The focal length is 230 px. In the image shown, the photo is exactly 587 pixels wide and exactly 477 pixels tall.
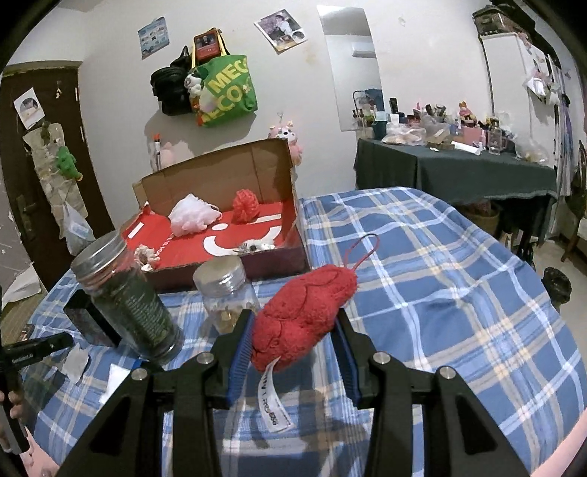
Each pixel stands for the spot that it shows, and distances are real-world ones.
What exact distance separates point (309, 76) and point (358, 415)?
1408 millimetres

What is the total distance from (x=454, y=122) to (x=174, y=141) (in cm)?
169.9

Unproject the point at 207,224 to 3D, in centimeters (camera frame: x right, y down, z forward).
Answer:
(-17.5, -3.0, 44.4)

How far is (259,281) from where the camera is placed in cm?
26.1

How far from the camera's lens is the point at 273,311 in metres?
0.11

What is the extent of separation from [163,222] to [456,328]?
1.859 feet

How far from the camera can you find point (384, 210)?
38.1 centimetres

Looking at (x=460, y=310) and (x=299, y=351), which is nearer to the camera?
(x=299, y=351)

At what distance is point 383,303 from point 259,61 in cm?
136.2

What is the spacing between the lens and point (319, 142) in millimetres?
1254

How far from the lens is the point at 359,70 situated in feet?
3.43

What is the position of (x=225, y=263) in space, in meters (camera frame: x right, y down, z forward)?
(-0.052, 0.018, 0.170)

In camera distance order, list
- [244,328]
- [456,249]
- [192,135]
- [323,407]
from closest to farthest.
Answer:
[244,328], [323,407], [456,249], [192,135]

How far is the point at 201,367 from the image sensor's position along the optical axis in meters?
0.07

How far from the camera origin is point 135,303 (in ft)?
0.49

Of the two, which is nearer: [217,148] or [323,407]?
[323,407]

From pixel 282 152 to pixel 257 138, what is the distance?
0.91 meters

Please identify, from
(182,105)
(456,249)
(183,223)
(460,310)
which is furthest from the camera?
(182,105)

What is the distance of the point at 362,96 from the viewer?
1124mm

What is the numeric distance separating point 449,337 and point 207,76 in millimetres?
1304

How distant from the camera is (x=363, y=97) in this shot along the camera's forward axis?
1.12 m

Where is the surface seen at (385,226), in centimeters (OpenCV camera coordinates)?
(13.6, -2.0, 32.3)

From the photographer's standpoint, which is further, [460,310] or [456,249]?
[456,249]
